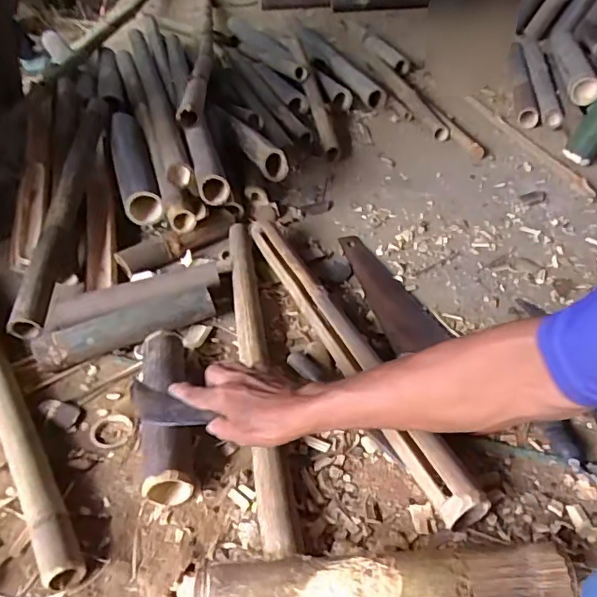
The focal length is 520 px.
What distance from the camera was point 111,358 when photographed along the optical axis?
2.653 feet

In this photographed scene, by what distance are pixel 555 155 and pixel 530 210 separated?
0.836 feet

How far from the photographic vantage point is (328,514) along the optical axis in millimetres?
584

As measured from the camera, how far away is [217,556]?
1.810 feet

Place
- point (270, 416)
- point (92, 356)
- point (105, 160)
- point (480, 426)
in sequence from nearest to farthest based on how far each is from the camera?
point (480, 426)
point (270, 416)
point (92, 356)
point (105, 160)

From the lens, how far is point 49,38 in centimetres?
190.5

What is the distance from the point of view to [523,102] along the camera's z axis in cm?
137.7

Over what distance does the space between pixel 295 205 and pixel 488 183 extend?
426 millimetres

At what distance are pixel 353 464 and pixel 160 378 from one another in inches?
10.74

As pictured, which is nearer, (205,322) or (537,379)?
(537,379)

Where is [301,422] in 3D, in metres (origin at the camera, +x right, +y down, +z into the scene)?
(0.004, 0.122, 0.505)

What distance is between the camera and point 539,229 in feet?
3.24

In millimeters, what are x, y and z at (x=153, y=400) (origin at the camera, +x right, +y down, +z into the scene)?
(-168, 119, 615)

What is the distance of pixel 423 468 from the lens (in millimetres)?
567

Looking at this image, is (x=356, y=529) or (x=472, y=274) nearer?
(x=356, y=529)

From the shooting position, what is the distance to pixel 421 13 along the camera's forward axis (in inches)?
95.78

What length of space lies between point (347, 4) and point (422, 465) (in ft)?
7.82

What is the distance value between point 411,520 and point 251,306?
388mm

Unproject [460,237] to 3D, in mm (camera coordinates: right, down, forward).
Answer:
(310, -115, 989)

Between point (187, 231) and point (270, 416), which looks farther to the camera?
point (187, 231)

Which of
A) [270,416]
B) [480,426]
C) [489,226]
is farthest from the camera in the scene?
[489,226]

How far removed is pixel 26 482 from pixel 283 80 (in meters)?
1.27

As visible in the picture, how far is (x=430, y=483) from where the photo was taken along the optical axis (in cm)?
56.1
